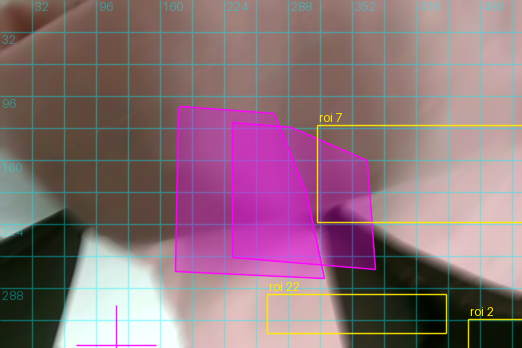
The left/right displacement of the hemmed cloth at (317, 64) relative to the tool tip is three centimetres to the right.
